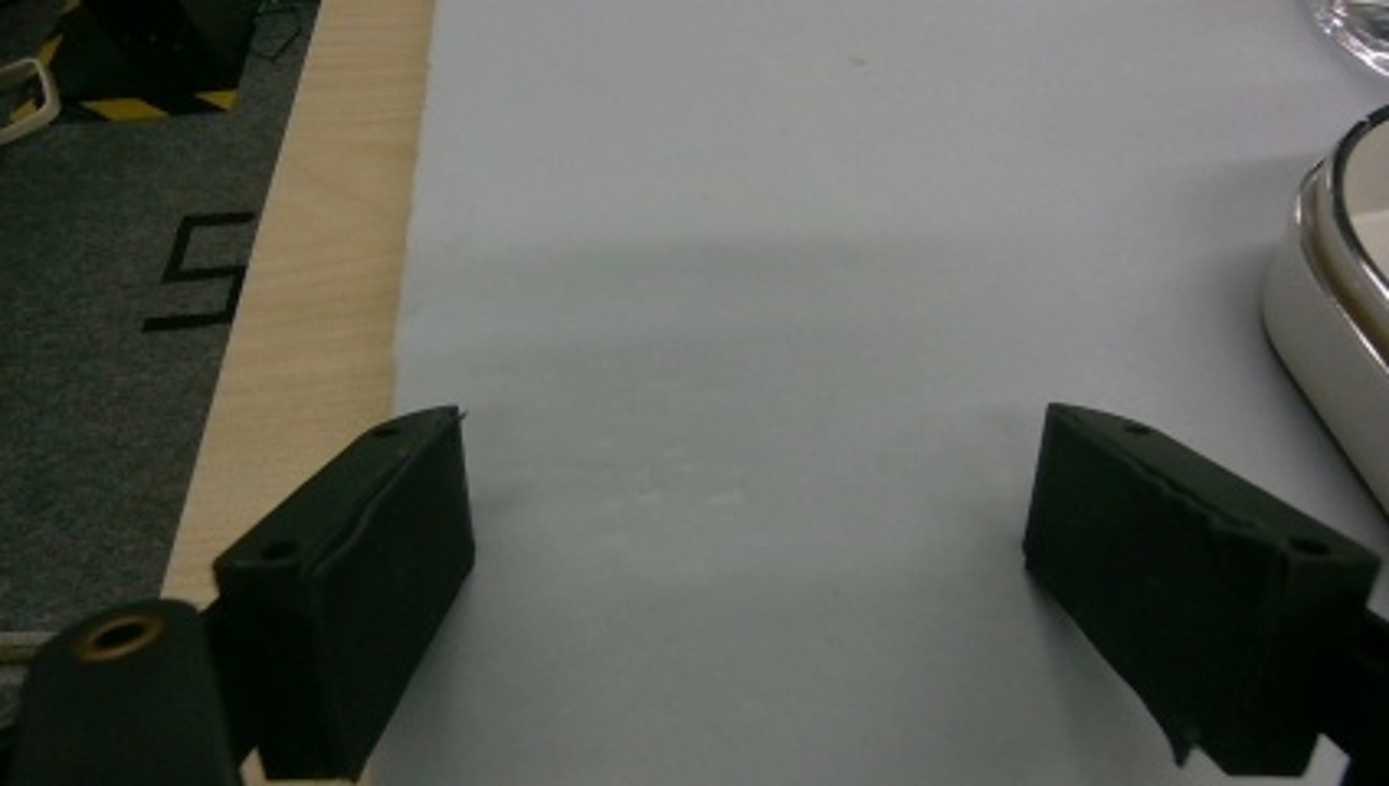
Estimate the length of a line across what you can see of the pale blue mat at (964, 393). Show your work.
True size ≈ 14.5 cm
Edge pixels: (398, 393), (1292, 393)
Size in pixels = 1292 − 398 = 894 px
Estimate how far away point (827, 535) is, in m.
0.104
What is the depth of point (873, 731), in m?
0.091
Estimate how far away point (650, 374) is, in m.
0.118
